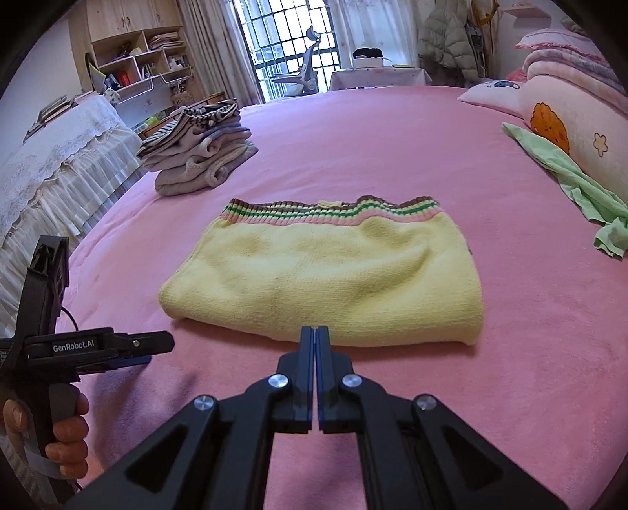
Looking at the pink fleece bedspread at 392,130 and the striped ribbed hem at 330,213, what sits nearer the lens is the striped ribbed hem.
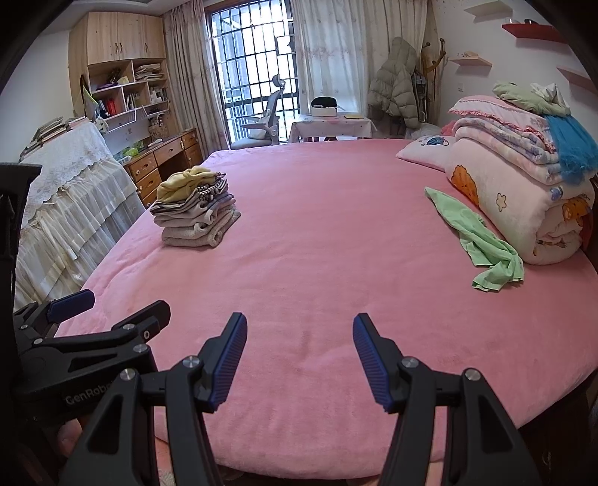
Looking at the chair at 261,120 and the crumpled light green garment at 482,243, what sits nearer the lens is the crumpled light green garment.
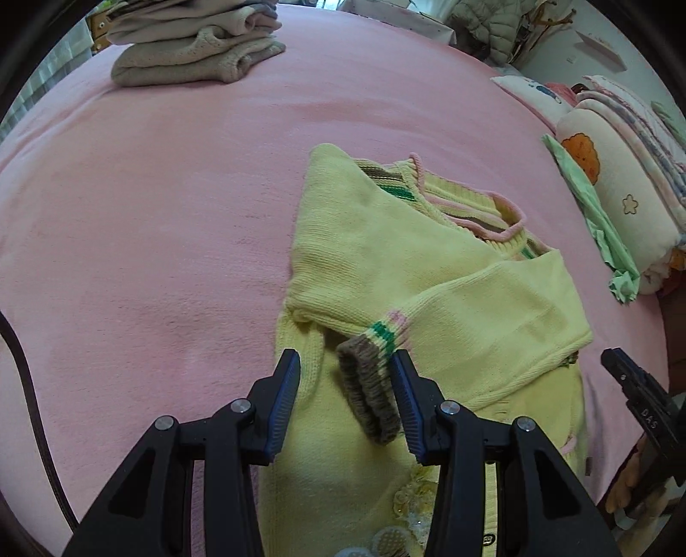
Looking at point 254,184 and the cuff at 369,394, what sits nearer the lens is the cuff at 369,394.
